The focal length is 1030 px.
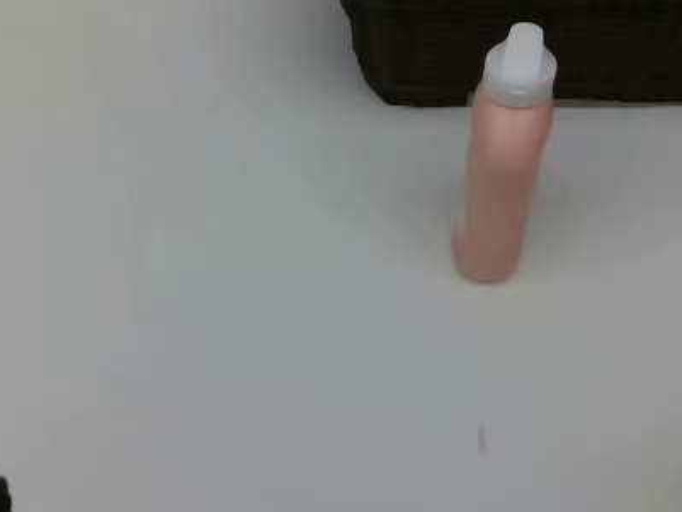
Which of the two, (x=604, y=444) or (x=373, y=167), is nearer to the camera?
(x=604, y=444)

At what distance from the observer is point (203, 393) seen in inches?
16.83

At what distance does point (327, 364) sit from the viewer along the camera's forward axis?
437mm

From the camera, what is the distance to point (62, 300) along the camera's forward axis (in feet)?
1.50

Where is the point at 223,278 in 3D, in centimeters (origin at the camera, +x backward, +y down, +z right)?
(-46.8, 1.0, -5.3)

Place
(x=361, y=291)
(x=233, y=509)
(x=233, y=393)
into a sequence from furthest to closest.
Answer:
(x=361, y=291) → (x=233, y=393) → (x=233, y=509)

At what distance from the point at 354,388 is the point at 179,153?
0.16 m

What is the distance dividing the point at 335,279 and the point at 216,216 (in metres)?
0.07

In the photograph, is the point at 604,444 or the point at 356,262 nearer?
the point at 604,444

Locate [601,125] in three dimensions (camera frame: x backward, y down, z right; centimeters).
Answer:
(-53.8, -6.8, 13.5)

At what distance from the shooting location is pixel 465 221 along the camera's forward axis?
44.8 centimetres

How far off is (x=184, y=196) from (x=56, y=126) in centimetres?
8.5

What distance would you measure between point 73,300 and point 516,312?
0.643 feet

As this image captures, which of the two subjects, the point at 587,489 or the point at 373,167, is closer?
the point at 587,489

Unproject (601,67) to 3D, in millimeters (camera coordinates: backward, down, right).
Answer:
(-520, -94, 130)

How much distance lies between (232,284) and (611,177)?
0.642 ft

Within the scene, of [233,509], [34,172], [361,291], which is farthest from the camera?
[34,172]

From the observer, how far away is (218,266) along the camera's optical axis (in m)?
0.47

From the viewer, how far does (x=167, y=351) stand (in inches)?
17.35

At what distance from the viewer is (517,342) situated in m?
0.45

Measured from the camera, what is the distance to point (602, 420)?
0.42m

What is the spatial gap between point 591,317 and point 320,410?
0.420ft

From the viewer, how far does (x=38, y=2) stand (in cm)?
59.6
